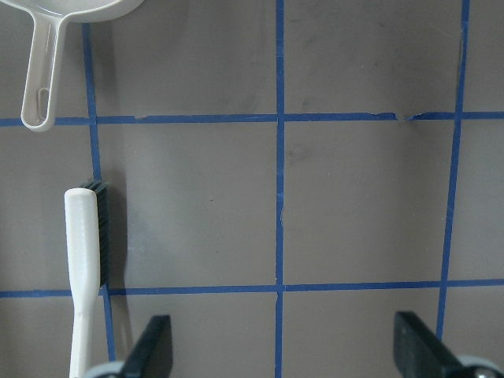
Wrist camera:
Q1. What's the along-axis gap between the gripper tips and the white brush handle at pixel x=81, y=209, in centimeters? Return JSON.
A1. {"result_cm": 27.9}

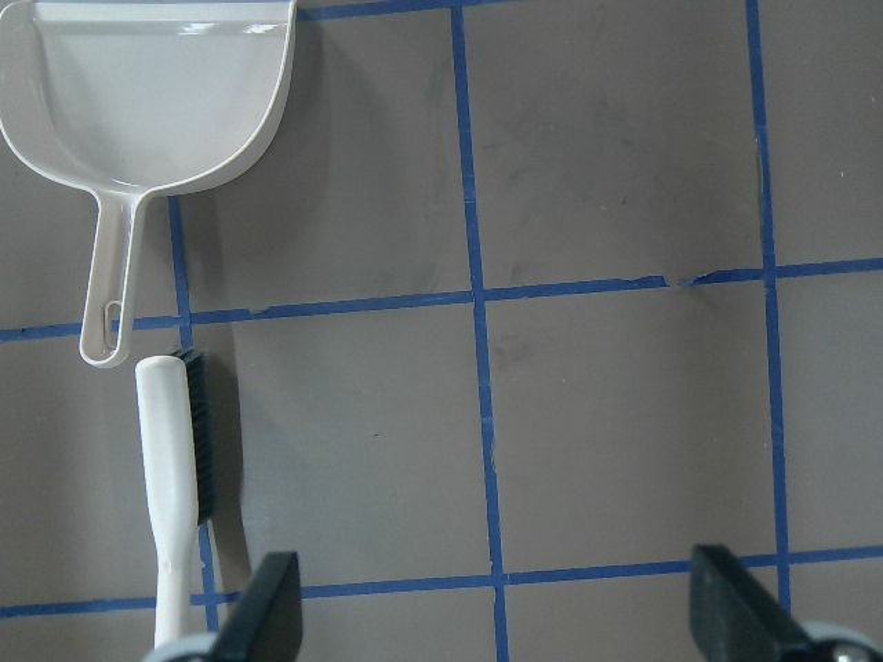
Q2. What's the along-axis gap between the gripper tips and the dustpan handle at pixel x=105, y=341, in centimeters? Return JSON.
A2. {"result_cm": 30.4}

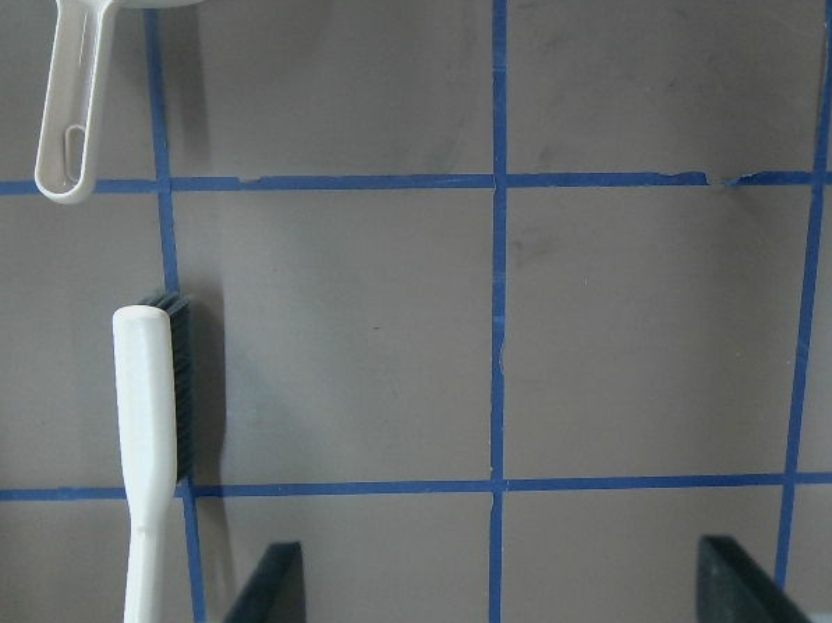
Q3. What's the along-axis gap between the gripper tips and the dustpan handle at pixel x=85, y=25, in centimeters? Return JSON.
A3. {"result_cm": 25.4}

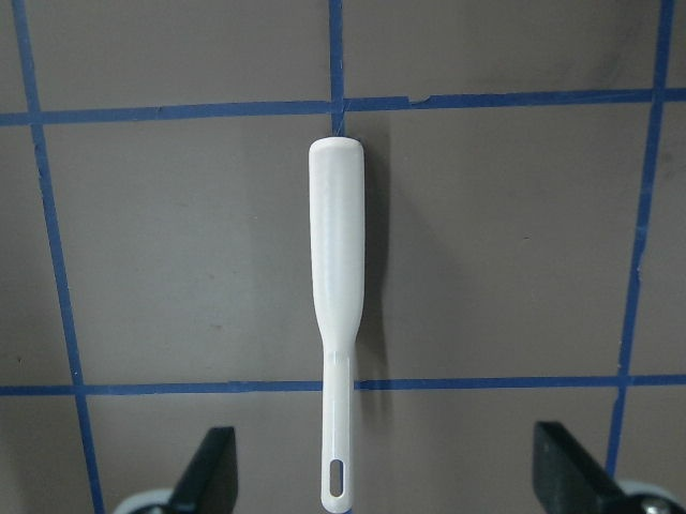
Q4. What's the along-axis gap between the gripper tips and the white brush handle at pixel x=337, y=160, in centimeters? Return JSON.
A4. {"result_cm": 19.0}

